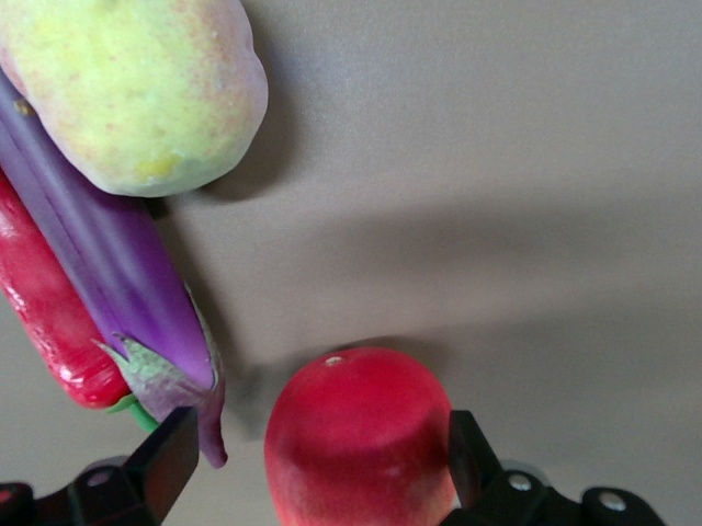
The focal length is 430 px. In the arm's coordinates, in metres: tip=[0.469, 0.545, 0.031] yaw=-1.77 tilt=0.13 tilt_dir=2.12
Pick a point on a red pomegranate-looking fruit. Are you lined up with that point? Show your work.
Red pomegranate-looking fruit: at (357, 433)
Spot straight below the gripper: (325, 419)
Offset right in the picture ≈ 0.014 m
Offset up in the picture ≈ 0.009 m (measured in the arm's xy plane; from this camera angle, the point appears below the landing spot)
Picture right, in the arm's axes = (cos(yaw), sin(yaw)) = (cos(-1.77), sin(-1.77)) = (-0.198, -0.980)
Picture up, in the arm's axes = (-sin(yaw), cos(yaw)) = (0.980, -0.198)
Move = offset right × picture right + offset up × picture up = 0.014 × (-0.198, -0.980) + 0.009 × (0.980, -0.198) = (0.006, -0.016) m
New position = tip + move = (0.469, 0.545) + (0.006, -0.016) = (0.475, 0.529) m
Distance to move = √(0.006² + (-0.016)²) = 0.017 m
Lined up (within 0.02 m)? 0.017 < 0.02, so yes
